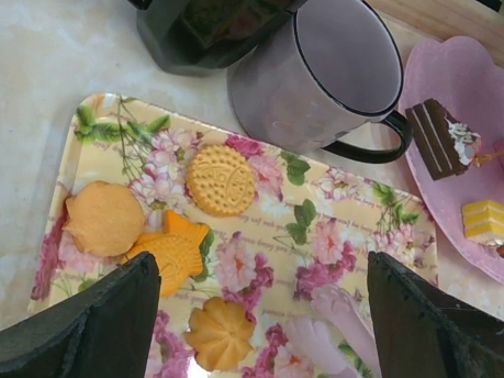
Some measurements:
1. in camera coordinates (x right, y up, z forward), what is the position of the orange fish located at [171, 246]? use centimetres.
-5.2, -2.4, 26.9
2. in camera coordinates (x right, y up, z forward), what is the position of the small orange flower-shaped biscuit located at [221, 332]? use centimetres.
-2.4, -7.5, 27.6
